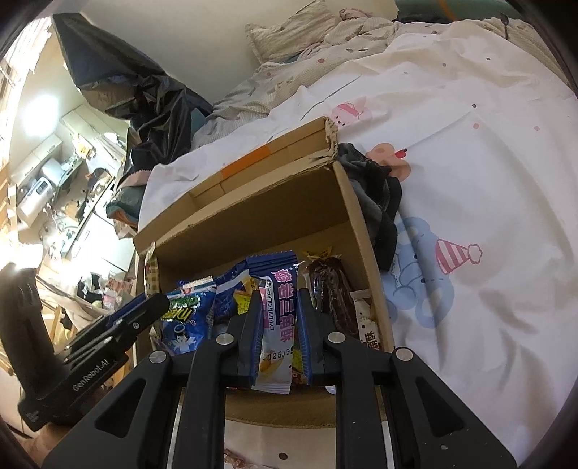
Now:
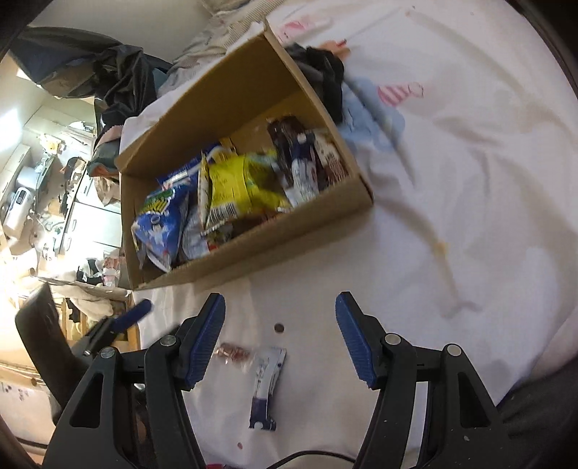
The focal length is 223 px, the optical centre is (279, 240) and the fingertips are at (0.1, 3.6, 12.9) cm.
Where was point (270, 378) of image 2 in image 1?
out of view
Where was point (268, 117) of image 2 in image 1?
[311, 254]
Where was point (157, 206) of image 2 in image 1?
[181, 314]
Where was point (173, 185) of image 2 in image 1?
[197, 290]
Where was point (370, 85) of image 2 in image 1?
[428, 234]
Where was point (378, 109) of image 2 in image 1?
[430, 269]
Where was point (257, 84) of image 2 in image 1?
[307, 212]
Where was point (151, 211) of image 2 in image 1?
[174, 320]
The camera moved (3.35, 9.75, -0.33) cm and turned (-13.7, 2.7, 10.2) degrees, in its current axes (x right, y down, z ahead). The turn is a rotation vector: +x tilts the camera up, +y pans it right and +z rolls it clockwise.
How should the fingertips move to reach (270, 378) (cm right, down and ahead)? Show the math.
In image 1: out of view, so can't triangulate
Depth by eye ≈ 18.7 cm
Right of the camera ≈ -0.9 cm
Down from the camera ≈ 13.6 cm
Offset = (right, down, depth) − fingertips = (-0.9, 13.6, 18.7) − (0.1, 3.6, 12.9) = (-1.0, 10.0, 5.8) cm
Between the fingers? no
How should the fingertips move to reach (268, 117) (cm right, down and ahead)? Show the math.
In image 1: (311, 254)
Lens distortion: too large to triangulate
Depth by eye ≈ 25.5 cm
Right of the camera ≈ -1.4 cm
Down from the camera ≈ -15.7 cm
Offset = (right, down, depth) − fingertips = (-1.4, -15.7, 25.5) − (0.1, 3.6, 12.9) = (-1.5, -19.3, 12.6) cm
Between the fingers? no
